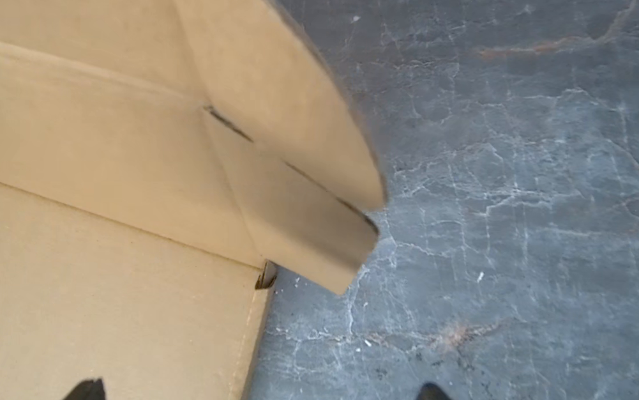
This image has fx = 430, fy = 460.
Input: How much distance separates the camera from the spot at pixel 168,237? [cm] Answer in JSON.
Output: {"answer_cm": 28.8}
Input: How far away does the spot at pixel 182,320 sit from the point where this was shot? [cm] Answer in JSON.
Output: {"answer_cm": 29.1}
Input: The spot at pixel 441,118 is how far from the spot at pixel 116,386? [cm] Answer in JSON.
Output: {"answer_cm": 27.6}
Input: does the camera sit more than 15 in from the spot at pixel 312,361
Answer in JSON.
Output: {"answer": false}
